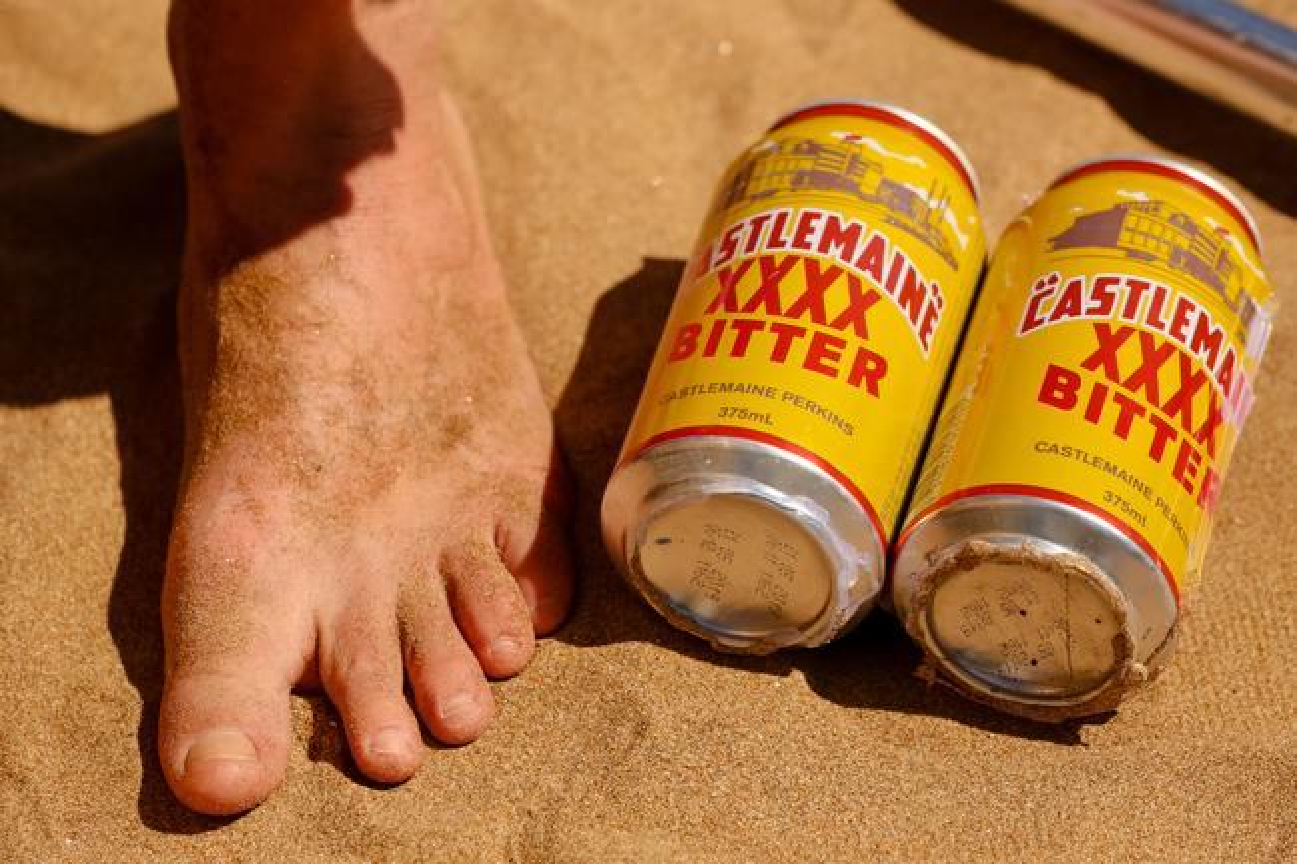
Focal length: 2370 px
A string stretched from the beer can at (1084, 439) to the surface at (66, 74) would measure thirteen inches.
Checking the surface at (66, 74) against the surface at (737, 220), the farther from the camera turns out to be the surface at (66, 74).
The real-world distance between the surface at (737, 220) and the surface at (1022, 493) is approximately four inches.
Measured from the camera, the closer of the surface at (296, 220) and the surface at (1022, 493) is the surface at (1022, 493).
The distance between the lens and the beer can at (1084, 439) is twenty inches.
